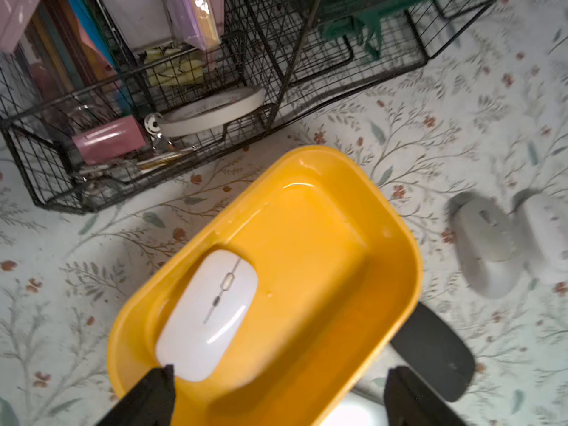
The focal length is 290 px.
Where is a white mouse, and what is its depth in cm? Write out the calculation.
Pixel: (207, 313)
Edge pixels: (179, 299), (236, 332)
Size in pixels = √((236 - 179)² + (332 - 299)²) = 66 px
Real size ≈ 5.6 cm
Depth = focal length × real size / size in pixels = 290 × 5.6 / 66 = 24.6 cm
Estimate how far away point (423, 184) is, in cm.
31.9
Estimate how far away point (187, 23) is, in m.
0.164
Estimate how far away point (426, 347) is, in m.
0.291
